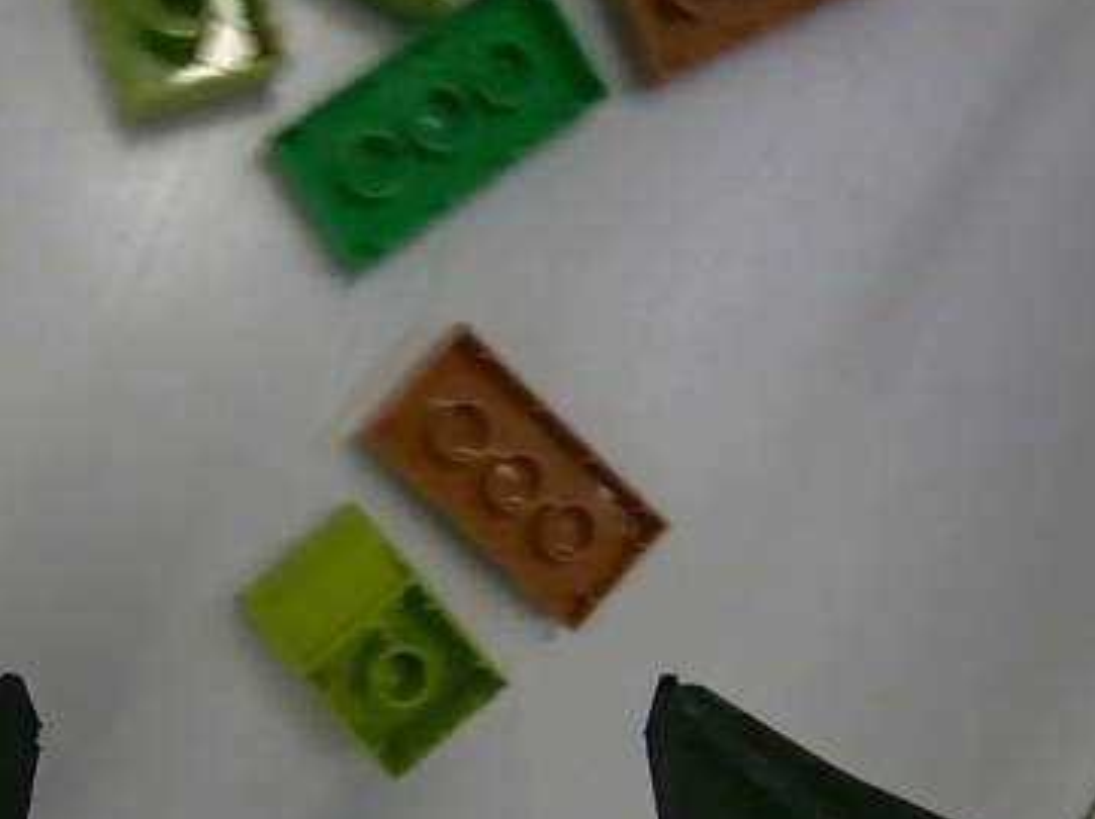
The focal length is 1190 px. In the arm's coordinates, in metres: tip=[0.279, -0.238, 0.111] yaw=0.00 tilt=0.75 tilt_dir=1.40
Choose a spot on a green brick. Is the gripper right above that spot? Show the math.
Green brick: at (341, 608)
Where the gripper would land: (284, 597)
Offset right in the picture ≈ 0.011 m
Offset up in the picture ≈ -0.002 m
Picture right, in the arm's axes = (cos(yaw), sin(yaw)) = (cos(0.00), sin(0.00)) = (1.000, 0.000)
Picture up, in the arm's axes = (-sin(yaw), cos(yaw)) = (0.000, 1.000)
Move = offset right × picture right + offset up × picture up = 0.011 × (1.000, 0.000) + (-0.002) × (0.000, 1.000) = (0.011, -0.002) m
New position = tip + move = (0.279, -0.238) + (0.011, -0.002) = (0.290, -0.240) m
Distance to move = √(0.011² + (-0.002)²) = 0.011 m
Lined up (within 0.02 m)? 0.011 < 0.02, so yes
